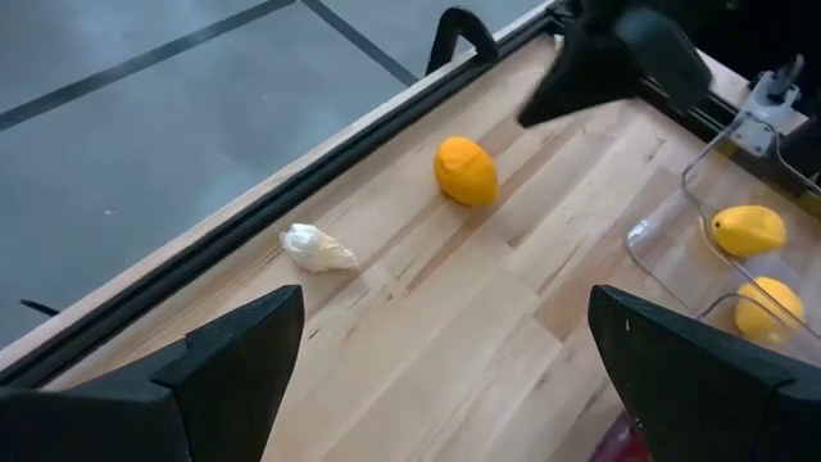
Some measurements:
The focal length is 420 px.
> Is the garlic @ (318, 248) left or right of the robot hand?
left
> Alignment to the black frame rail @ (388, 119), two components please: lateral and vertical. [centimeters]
3.9 to the left and 1.8 up
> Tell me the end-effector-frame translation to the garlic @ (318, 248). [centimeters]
9.2 to the left, 7.8 down and 23.6 forward
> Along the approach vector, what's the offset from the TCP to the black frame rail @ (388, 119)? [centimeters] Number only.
37.9
